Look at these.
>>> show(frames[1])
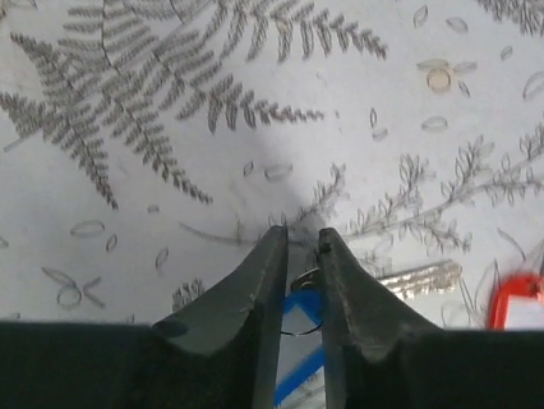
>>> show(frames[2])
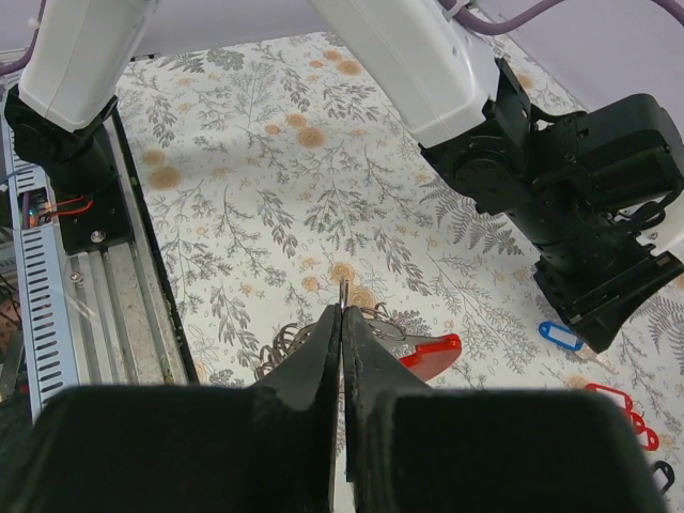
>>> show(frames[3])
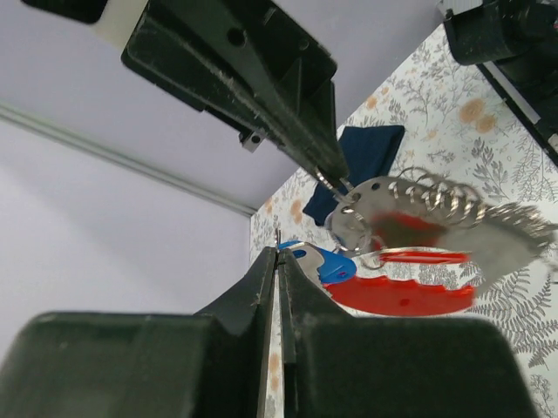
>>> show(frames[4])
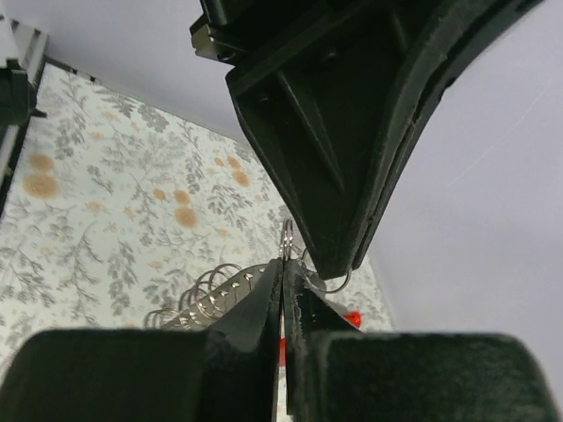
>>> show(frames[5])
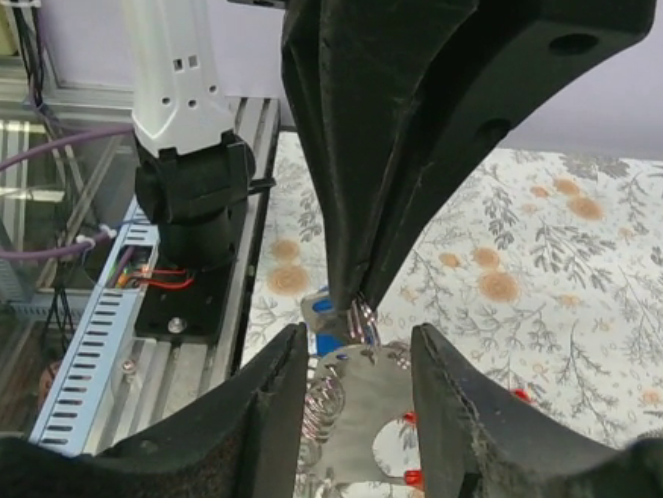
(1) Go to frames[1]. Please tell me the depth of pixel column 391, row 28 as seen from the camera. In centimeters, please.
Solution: 15.2
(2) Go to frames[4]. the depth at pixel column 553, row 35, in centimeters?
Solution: 69.6
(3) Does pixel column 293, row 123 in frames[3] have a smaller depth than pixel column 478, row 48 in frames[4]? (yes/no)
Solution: No.
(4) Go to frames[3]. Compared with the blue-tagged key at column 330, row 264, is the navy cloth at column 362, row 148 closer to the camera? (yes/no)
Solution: No.
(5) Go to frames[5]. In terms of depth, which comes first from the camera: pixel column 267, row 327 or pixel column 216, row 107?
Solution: pixel column 216, row 107
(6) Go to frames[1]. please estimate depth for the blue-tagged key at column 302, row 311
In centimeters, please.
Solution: 15.3
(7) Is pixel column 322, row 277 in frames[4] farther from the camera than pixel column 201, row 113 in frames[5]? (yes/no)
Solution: No.
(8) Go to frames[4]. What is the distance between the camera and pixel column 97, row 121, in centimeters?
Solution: 59.8
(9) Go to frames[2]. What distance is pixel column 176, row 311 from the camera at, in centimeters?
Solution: 44.6
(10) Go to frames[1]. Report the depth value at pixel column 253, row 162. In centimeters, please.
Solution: 15.3
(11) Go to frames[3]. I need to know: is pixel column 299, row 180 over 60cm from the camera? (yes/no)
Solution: Yes.
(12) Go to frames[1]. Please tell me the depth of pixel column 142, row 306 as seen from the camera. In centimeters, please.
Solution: 15.4
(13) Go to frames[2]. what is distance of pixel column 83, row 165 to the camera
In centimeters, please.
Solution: 45.0
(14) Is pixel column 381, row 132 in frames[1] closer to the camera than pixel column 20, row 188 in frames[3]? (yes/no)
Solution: Yes.
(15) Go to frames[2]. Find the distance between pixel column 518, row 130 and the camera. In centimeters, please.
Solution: 27.4
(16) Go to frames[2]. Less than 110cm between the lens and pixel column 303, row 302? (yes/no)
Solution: Yes.
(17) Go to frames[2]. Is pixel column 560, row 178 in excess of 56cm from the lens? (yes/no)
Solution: No.
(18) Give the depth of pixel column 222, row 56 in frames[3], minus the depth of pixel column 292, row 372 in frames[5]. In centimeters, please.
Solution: 4.2
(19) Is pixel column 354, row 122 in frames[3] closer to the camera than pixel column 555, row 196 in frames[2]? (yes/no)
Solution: No.
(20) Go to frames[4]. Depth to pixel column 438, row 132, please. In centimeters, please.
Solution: 84.0
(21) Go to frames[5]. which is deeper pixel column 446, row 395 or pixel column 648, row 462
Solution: pixel column 446, row 395
